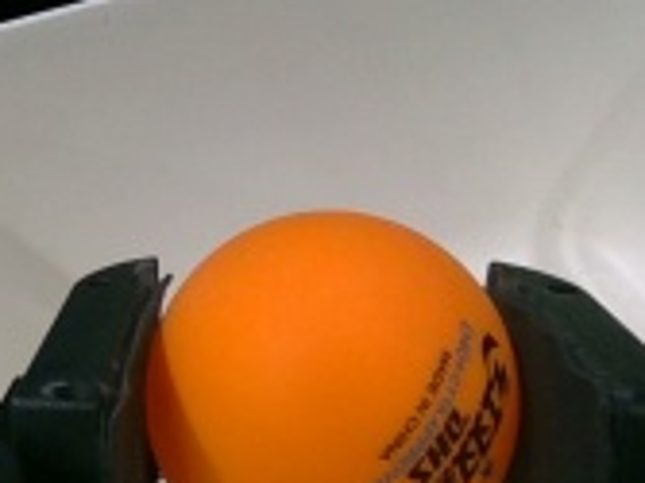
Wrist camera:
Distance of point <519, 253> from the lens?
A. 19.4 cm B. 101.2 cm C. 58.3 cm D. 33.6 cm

D

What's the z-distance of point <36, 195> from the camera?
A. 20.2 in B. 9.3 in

B

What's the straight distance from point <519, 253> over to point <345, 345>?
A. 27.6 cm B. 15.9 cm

A

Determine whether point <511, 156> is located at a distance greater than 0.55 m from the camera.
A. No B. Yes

A

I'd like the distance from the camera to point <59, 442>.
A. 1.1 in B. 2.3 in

B

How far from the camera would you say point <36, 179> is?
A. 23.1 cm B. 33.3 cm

A

